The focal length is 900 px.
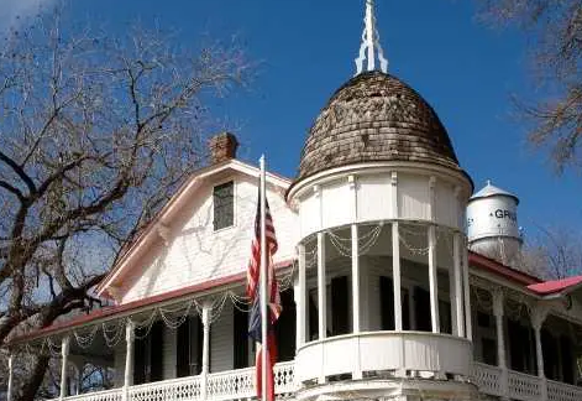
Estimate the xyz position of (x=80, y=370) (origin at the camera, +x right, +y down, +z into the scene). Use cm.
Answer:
(-939, 758, 3926)

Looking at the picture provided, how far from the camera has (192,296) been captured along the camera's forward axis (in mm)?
22323

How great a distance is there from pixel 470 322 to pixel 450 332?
7.97 feet

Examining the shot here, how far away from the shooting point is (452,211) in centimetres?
2011

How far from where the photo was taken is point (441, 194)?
19939 mm

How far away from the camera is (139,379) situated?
86.2ft

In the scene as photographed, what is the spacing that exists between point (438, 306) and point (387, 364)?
233 cm

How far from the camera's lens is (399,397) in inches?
706

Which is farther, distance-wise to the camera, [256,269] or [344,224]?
[344,224]

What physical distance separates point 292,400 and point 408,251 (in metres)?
4.34

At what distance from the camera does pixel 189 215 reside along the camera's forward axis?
86.8 feet

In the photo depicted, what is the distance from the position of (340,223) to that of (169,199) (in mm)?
8702

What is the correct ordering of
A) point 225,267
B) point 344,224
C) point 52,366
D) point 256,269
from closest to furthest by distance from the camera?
point 256,269
point 344,224
point 225,267
point 52,366

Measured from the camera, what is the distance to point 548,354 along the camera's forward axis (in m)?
26.4

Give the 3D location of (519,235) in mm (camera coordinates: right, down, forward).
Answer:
(10527, 1687, 42969)

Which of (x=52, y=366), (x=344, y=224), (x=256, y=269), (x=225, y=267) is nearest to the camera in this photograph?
(x=256, y=269)

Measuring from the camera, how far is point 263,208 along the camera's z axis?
15.3 meters

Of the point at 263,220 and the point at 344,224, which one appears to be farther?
the point at 344,224

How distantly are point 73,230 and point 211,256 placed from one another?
6.06 metres

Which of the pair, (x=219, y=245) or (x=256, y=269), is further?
(x=219, y=245)

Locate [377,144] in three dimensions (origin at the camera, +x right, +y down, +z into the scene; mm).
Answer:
(1832, -1187, 19789)

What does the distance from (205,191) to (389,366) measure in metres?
9.80

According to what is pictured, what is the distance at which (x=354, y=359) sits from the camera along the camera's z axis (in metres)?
18.4
